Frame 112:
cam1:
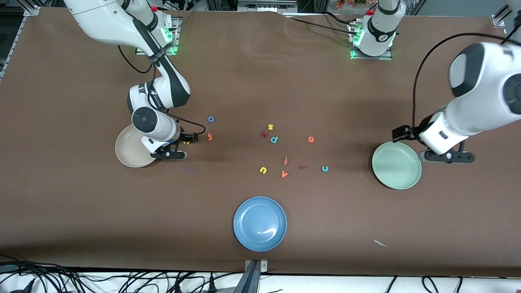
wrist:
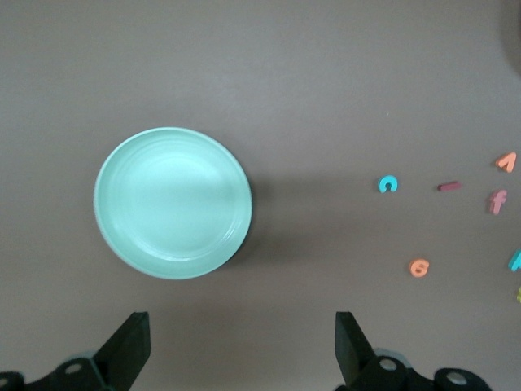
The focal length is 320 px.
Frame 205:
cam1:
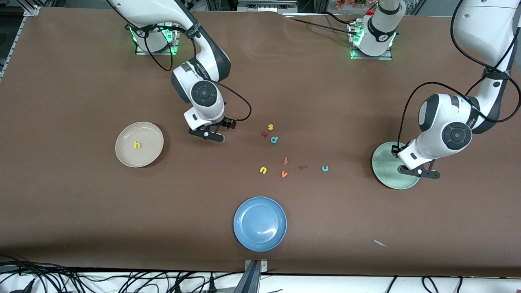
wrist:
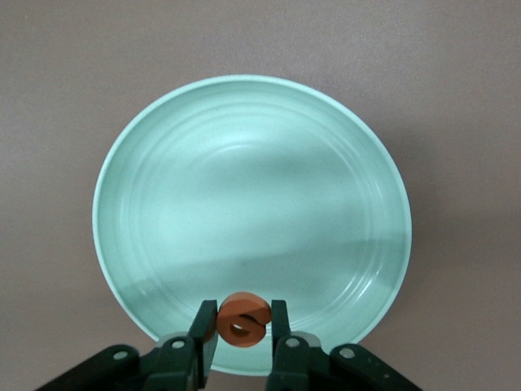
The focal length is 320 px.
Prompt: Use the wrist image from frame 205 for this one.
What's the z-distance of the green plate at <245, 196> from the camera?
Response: 0.208 m

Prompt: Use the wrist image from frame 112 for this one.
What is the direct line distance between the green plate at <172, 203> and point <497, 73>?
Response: 0.457 m

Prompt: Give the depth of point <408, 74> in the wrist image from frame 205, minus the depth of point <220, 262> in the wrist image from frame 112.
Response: -0.232 m

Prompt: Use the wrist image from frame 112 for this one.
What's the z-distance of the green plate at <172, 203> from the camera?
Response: 0.419 m

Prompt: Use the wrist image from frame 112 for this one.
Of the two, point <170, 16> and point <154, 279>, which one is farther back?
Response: Point <154, 279>

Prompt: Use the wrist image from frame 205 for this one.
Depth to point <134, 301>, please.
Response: 0.214 m

